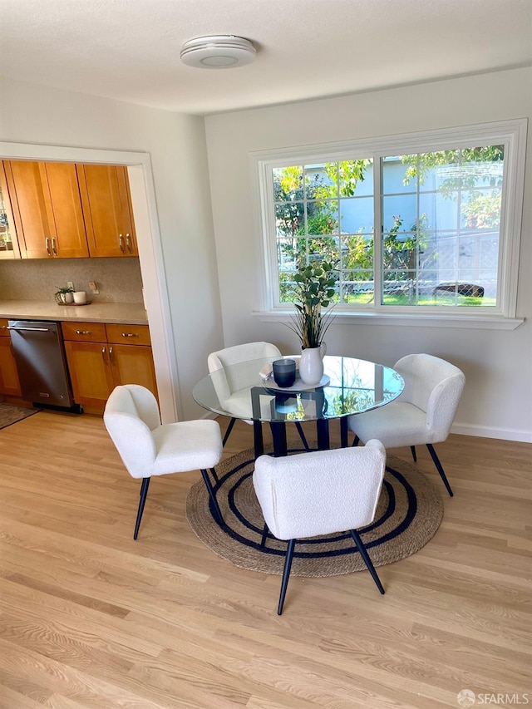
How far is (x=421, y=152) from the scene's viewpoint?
3.35 metres

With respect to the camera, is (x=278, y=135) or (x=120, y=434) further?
(x=278, y=135)

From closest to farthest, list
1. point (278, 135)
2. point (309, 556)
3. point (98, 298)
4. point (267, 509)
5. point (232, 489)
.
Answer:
point (267, 509) < point (309, 556) < point (232, 489) < point (278, 135) < point (98, 298)

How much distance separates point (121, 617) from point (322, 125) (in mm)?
3242

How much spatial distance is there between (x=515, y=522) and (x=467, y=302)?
60.4 inches

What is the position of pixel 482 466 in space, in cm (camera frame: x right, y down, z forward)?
(137, 71, 314)

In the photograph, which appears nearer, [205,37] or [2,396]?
[205,37]

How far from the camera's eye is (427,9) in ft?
6.53

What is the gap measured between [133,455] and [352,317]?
6.57 ft

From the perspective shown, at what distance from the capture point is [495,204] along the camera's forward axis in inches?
128

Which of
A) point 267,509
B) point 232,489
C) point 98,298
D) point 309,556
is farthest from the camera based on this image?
point 98,298

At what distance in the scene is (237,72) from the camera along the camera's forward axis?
267cm

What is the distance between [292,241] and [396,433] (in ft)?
6.24

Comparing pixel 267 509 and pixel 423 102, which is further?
pixel 423 102

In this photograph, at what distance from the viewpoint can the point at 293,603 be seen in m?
2.12

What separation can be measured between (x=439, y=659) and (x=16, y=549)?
2.10 meters

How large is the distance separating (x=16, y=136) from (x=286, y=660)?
9.11 ft

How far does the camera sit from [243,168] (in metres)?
3.85

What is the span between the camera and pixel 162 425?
2861 mm

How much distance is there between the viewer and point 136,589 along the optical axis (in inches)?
89.3

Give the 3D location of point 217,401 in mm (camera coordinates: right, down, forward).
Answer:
(-260, 249, 2652)

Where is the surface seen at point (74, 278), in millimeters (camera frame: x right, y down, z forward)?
(-1899, -750, 4918)

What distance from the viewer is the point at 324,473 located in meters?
1.88
